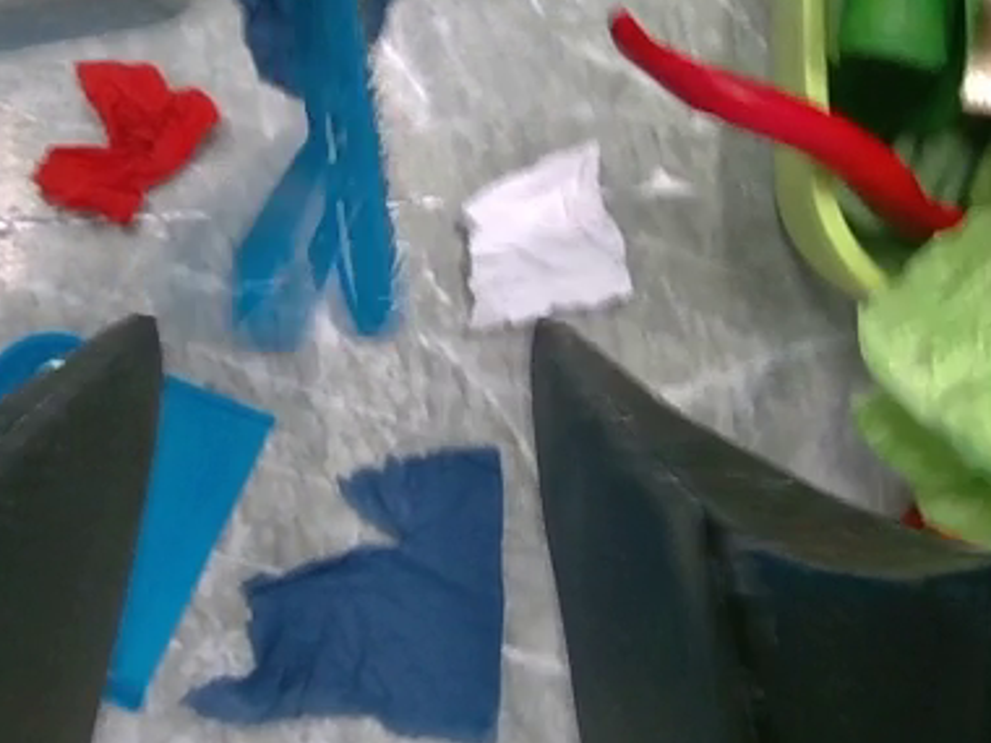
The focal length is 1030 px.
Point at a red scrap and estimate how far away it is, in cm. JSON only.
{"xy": [157, 123], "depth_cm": 43.6}
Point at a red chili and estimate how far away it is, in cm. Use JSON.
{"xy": [754, 108], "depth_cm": 35.9}
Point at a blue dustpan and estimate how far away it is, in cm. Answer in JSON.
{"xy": [209, 441], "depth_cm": 42.4}
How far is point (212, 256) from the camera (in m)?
0.44
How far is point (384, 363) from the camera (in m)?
0.44
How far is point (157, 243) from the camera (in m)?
0.44
